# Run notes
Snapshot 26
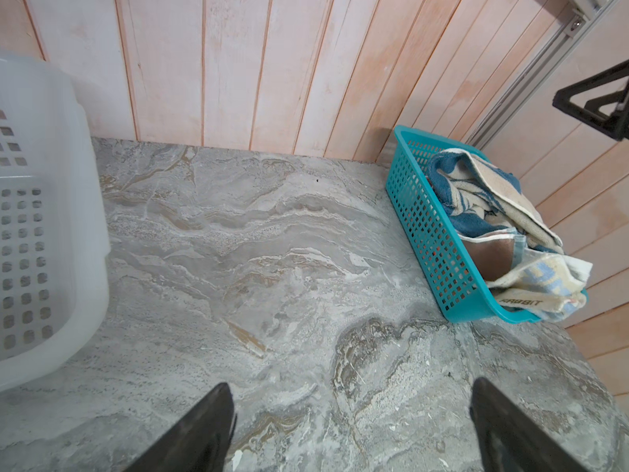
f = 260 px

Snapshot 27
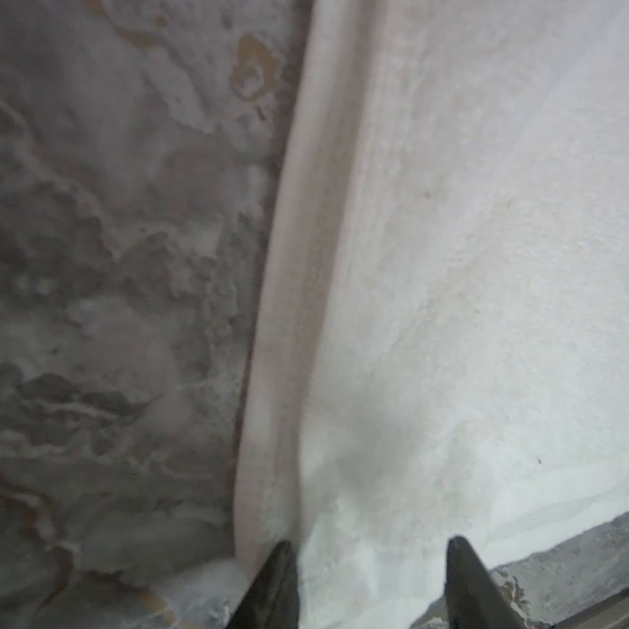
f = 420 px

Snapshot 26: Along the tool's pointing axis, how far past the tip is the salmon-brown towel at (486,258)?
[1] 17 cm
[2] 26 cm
[2]
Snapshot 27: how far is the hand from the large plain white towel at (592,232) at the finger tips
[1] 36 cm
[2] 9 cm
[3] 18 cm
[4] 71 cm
[2]
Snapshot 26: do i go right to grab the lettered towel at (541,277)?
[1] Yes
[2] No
[1]
